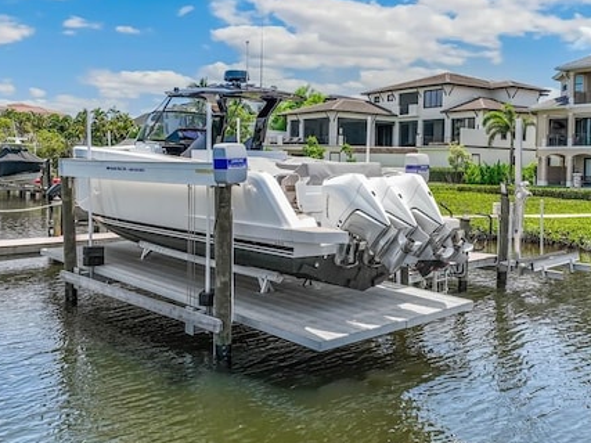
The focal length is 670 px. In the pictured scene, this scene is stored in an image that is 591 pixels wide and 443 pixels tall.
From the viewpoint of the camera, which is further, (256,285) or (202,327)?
(256,285)

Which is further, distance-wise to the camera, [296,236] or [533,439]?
[296,236]

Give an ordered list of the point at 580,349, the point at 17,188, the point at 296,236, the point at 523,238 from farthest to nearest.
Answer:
the point at 17,188
the point at 523,238
the point at 580,349
the point at 296,236

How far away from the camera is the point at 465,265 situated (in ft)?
42.0

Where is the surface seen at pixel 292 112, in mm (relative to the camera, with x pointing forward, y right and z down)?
(53850, -211, -8768)

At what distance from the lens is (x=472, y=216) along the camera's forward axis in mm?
21478

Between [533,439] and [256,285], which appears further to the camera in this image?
[256,285]

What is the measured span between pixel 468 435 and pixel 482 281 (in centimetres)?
788

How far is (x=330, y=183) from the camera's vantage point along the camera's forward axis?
8321 millimetres

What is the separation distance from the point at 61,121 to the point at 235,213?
6836 cm

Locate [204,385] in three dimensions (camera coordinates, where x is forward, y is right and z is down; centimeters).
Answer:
(807, -107, 193)

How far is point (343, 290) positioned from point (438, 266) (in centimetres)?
141

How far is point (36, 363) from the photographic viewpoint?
8.86 metres

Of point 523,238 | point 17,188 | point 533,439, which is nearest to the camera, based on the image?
point 533,439

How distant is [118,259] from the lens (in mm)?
12030

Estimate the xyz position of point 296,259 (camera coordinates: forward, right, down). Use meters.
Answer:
(8.32, 0.02, 0.47)

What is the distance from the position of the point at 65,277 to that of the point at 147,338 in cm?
204

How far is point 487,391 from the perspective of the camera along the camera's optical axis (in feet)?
26.3

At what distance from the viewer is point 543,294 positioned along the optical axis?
13.2 meters

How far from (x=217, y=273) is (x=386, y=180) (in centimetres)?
250

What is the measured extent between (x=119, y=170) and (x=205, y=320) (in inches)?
110

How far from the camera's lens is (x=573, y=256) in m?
14.7

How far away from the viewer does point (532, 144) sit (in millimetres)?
48944
